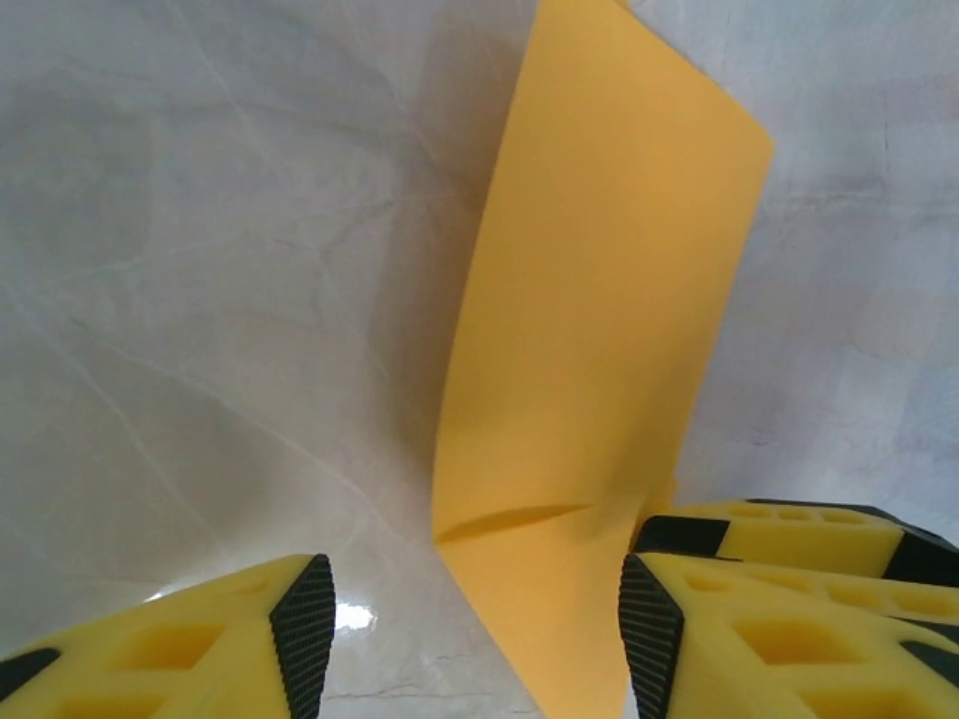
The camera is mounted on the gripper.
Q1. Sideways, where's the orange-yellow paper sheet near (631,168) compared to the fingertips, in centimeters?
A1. 3.6 centimeters to the right.

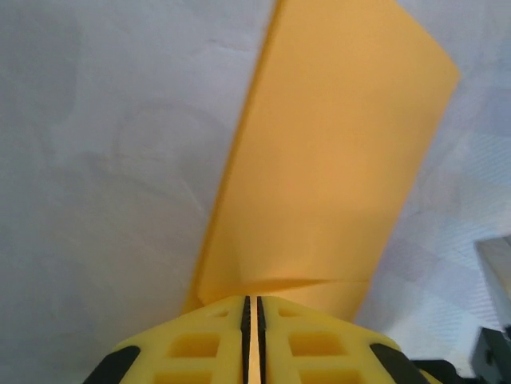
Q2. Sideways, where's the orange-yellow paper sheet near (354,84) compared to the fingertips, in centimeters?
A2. 3.4 centimeters to the right.

